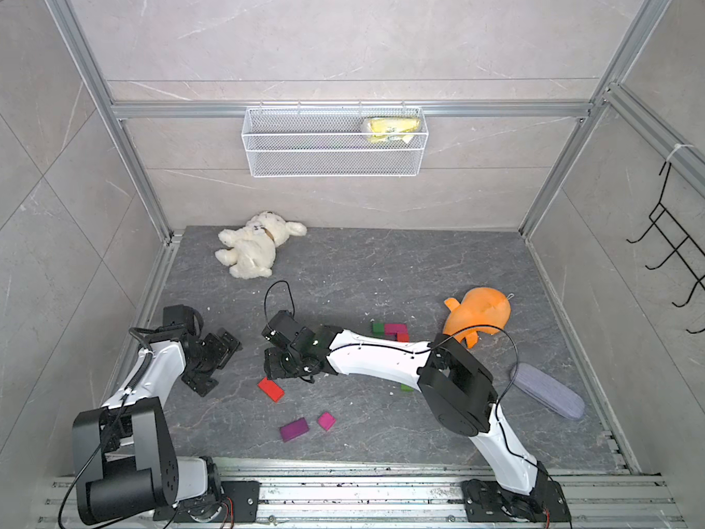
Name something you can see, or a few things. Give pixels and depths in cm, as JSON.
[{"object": "purple rectangular block", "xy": [293, 429], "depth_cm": 84.3}, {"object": "white wire mesh basket", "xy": [315, 147], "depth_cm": 90.2}, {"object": "yellow sponge in basket", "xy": [385, 129], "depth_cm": 86.4}, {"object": "pink cube block", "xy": [326, 420], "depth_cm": 84.7}, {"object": "purple glasses case", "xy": [536, 383], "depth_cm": 87.6}, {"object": "white plush dog", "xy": [249, 251], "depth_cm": 104.6}]
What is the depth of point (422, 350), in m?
0.56
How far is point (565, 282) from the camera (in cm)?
110.2
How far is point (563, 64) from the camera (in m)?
0.87
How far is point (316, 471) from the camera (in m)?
0.81
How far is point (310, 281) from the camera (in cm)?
111.2
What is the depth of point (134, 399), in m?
0.47
